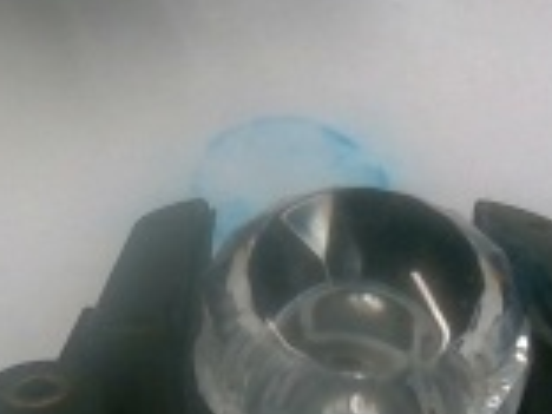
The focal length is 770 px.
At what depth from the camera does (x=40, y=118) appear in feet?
0.669

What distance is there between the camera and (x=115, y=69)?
0.216m

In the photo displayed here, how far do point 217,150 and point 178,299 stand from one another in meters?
0.118

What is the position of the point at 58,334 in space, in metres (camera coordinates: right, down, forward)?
(-0.046, 0.027, 0.163)

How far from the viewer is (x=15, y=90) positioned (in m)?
0.211

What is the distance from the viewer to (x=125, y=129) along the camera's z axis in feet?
0.663

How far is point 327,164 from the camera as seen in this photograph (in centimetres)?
19.5

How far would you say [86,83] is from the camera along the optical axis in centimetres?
21.3

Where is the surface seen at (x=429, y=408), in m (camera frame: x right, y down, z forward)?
(0.016, 0.020, 0.077)

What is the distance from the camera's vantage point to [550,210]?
7.36 inches

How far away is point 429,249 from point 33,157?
0.134m

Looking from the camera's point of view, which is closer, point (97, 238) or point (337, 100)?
point (97, 238)

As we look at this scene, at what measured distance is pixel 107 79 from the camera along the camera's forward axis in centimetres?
21.4

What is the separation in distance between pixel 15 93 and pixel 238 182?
0.225ft

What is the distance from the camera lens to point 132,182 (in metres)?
0.191

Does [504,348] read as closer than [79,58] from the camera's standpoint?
Yes

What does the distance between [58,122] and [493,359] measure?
0.152m

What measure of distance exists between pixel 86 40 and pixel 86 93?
0.074ft

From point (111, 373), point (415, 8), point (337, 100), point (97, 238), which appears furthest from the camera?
point (415, 8)

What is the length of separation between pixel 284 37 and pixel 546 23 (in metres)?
0.079

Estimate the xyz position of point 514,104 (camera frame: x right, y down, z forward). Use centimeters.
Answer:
(6.5, -2.8, 21.0)

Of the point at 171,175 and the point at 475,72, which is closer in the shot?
the point at 171,175

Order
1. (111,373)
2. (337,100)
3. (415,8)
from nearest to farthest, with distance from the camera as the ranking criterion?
(111,373) < (337,100) < (415,8)
